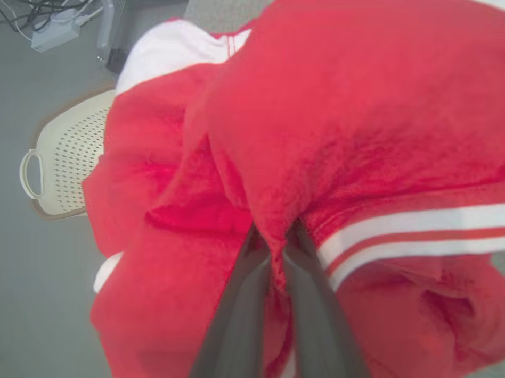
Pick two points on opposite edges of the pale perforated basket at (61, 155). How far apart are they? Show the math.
Real size: about 25.1 cm
Opposite edges: (44, 218), (78, 99)
Apparent size = sqrt((78 - 44)^2 + (218 - 99)^2) = 124 px
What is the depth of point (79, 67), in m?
0.726
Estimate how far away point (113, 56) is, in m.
0.666
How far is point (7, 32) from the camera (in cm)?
85.0
